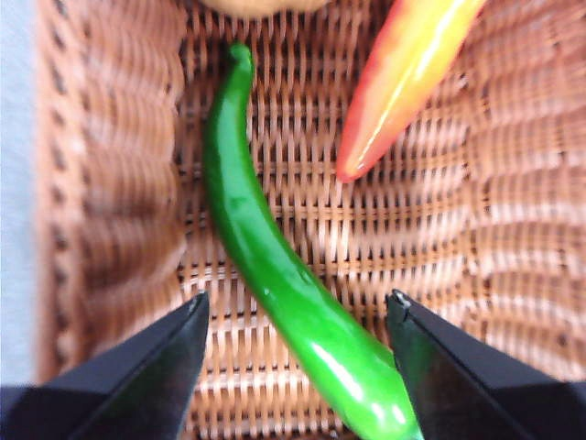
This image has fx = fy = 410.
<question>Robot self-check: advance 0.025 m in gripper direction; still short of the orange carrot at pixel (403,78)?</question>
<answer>Yes.</answer>
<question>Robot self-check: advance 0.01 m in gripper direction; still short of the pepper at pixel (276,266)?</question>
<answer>Yes.</answer>
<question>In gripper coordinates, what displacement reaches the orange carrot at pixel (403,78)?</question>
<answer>Right: 0.041 m, up: 0.067 m, forward: 0.060 m.</answer>
